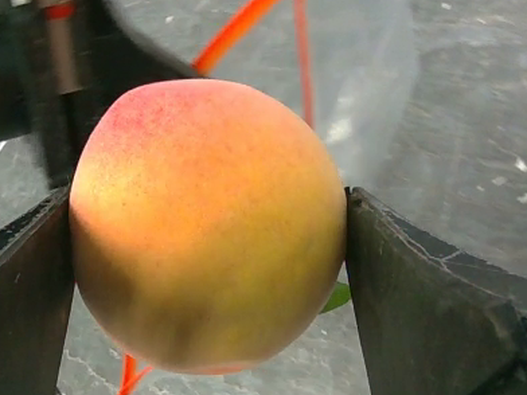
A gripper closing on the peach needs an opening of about 65 millimetres.
